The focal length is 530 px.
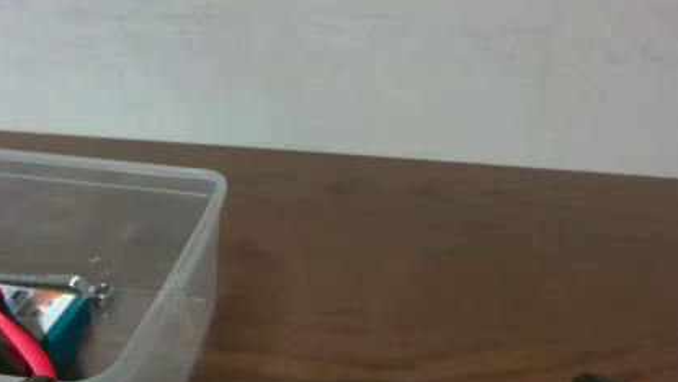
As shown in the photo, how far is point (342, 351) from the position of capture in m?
0.336

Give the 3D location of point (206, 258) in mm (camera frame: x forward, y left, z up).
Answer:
(281, 72, -37)

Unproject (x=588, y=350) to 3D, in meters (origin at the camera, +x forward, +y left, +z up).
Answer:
(0.359, -0.167, -0.107)

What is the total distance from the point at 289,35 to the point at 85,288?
1.090ft

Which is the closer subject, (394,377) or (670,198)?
(394,377)

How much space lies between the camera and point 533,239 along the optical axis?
484 millimetres

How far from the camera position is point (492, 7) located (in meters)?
0.550

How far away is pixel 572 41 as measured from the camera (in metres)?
0.566

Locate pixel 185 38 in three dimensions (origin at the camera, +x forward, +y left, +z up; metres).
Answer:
(0.563, 0.163, 0.161)

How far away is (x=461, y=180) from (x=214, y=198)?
34.6 cm

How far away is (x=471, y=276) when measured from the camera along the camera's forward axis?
42.4 cm

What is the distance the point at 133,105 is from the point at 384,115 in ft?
0.935

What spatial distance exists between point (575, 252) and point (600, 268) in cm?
2.6

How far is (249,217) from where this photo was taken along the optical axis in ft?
1.565

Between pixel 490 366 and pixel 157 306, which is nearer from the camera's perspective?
pixel 157 306

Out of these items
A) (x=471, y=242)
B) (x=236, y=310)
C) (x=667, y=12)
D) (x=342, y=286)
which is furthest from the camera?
(x=667, y=12)

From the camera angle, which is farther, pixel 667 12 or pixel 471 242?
pixel 667 12

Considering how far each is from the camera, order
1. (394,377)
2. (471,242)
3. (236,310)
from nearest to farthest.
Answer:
1. (394,377)
2. (236,310)
3. (471,242)

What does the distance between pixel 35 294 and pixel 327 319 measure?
18.9 cm

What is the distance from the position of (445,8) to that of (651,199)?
29.5cm

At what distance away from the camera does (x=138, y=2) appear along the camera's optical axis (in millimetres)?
547

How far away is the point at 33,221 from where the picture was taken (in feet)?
1.148

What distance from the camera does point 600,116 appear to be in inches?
23.70
